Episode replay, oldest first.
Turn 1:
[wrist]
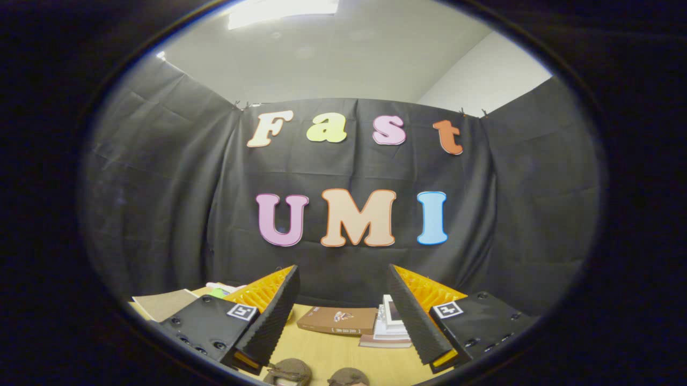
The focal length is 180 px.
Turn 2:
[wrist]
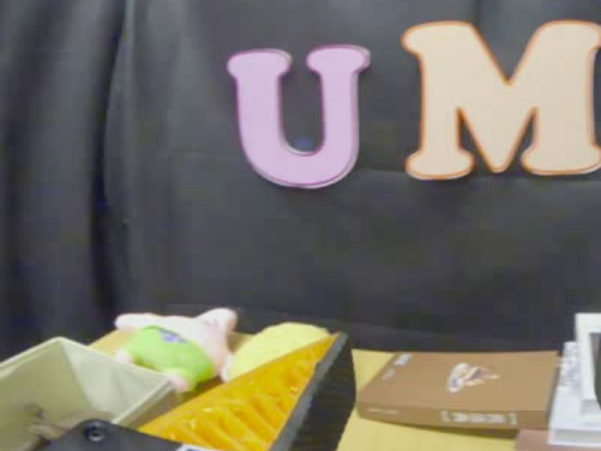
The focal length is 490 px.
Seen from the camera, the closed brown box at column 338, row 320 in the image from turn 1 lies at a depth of 46.4 centimeters.
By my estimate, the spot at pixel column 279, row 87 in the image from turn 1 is 198.8 centimeters from the camera.
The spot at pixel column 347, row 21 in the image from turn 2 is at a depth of 89.1 centimeters.
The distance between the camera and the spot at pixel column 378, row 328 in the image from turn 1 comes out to 39.5 centimeters.
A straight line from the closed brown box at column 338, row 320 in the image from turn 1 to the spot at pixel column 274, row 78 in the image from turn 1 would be 303.0 centimeters long.
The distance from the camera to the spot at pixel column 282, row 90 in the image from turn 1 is 206.8 centimeters.
